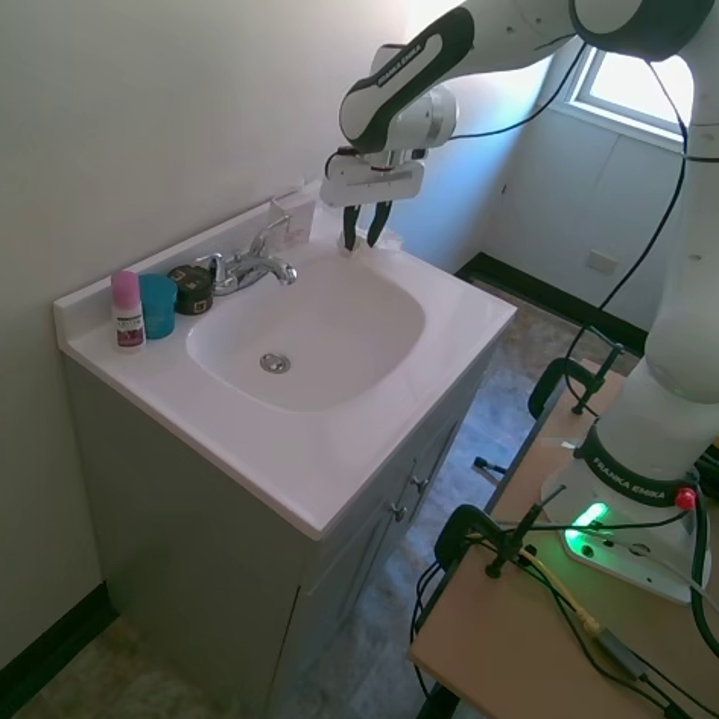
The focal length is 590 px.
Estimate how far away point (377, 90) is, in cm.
80.3
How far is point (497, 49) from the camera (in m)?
0.69
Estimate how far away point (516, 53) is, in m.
0.69
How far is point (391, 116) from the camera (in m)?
0.81
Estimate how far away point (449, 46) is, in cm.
70.0
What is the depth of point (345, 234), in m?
1.10
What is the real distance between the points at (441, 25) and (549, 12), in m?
0.12
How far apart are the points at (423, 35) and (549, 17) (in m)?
0.15
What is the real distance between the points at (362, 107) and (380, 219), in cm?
29.8
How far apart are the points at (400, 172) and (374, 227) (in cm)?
11.2
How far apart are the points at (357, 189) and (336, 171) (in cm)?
6.1
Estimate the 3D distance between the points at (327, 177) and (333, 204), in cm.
4.7
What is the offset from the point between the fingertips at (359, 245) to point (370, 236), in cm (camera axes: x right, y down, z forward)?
2.1, -1.8, 0.5
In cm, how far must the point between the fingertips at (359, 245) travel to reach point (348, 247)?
3.4
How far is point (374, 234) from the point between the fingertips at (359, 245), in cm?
3.5
